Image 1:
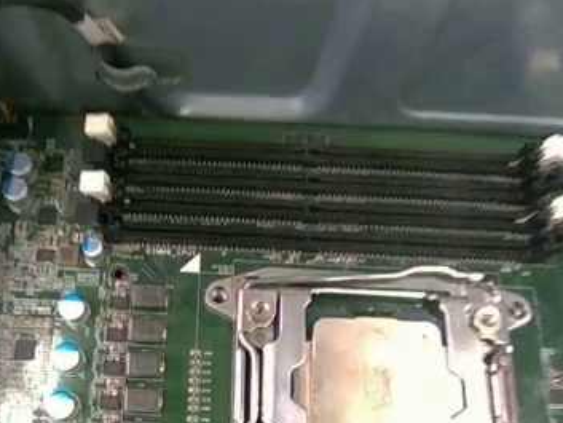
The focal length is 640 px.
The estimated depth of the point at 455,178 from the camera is 22.3 cm.
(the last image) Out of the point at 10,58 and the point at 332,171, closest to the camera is the point at 10,58.
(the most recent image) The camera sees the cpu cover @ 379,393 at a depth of 18.6 cm.
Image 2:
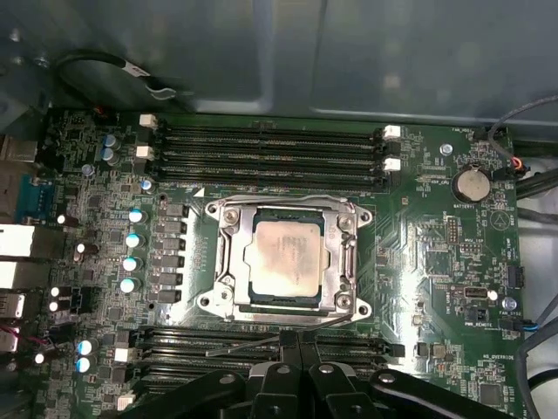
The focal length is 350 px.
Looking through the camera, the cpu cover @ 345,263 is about 20.3 cm away.
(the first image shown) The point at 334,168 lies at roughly 21.7 cm from the camera.
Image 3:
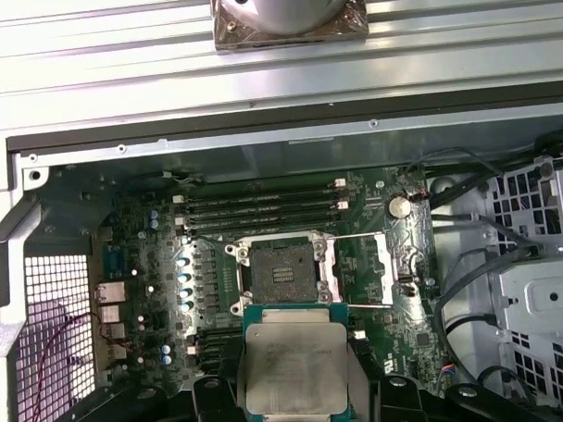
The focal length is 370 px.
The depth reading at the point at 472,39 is 38.1 cm.
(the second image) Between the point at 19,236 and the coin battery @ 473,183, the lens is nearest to the point at 19,236.
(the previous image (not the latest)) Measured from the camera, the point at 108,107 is 22.4 cm away.
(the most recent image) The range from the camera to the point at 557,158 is 27.3 cm.
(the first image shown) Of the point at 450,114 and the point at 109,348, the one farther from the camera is the point at 450,114.
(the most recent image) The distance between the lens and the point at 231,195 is 34.5 cm.
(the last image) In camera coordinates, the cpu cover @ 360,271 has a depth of 34.0 cm.
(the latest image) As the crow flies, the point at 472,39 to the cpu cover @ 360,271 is 26.7 cm.
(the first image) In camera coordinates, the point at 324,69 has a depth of 20.2 cm.
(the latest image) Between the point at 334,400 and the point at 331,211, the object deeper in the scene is the point at 331,211.
